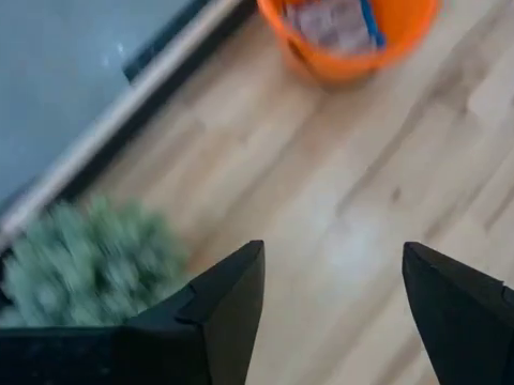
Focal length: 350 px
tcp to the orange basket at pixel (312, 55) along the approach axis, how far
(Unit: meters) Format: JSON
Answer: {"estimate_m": 0.22}
